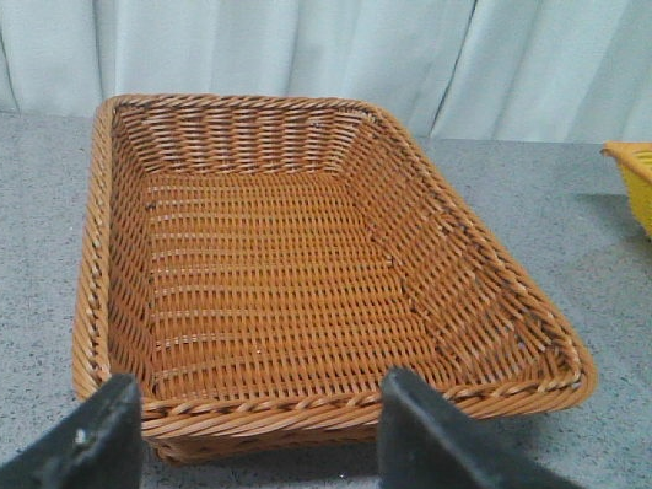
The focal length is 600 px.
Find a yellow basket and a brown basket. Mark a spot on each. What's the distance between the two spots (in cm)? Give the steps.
Yellow basket: pixel (634, 156), depth: about 51.4 cm
Brown basket: pixel (281, 252), depth: about 43.0 cm
Gap in the image plane: about 31.0 cm
Depth gap = 51.4 - 43.0 = 8.4 cm
Total distance = sqrt(gap in the image plane^2 + depth gap^2) = sqrt(31.0^2 + 8.4^2) = 32.1 cm
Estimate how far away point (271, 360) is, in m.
0.345
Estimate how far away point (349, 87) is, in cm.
60.7
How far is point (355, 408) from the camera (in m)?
0.252
